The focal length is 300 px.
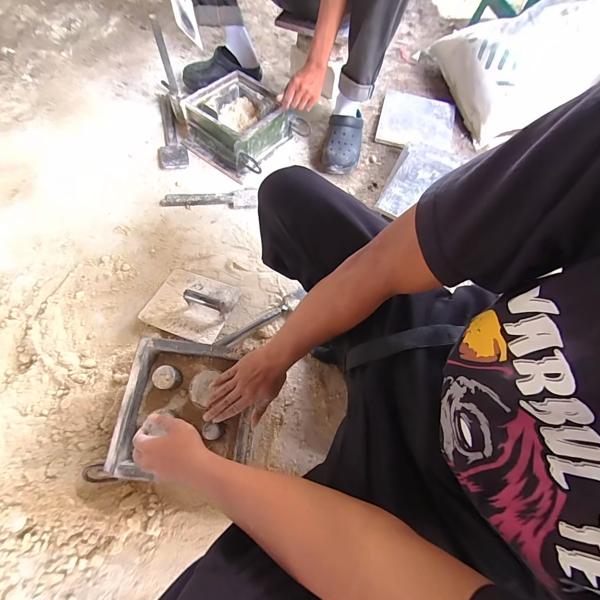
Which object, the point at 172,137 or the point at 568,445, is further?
the point at 172,137

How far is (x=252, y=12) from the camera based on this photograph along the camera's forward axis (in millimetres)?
1202

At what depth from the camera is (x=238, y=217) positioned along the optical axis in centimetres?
85.6

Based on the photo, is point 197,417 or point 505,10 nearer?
point 197,417

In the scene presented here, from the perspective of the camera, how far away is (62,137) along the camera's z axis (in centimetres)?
91.6

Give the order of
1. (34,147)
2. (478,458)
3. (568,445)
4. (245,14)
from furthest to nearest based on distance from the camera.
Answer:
1. (245,14)
2. (34,147)
3. (478,458)
4. (568,445)

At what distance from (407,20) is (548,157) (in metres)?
1.635

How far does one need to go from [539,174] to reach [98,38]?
1.544 meters

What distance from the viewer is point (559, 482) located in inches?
8.27

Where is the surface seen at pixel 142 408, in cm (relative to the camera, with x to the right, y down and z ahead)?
(-30.7, 21.1, 58.5)

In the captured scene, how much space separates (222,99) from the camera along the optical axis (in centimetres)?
85.6

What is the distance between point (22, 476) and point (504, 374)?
76.5cm

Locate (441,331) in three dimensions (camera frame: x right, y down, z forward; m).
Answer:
(0.169, 0.038, 0.357)

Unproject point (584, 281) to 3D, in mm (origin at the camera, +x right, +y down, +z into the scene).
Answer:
(176, -12, 186)

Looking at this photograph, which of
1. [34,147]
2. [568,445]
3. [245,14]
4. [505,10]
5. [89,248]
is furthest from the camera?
[505,10]

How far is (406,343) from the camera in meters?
0.357

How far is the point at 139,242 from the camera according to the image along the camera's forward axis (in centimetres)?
81.1

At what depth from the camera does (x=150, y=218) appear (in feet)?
2.750

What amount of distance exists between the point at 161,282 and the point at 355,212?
55.6 centimetres

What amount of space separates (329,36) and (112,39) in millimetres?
873

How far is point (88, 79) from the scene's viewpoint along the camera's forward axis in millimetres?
1006

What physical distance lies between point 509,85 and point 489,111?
8.4 centimetres

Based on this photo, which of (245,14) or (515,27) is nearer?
(515,27)
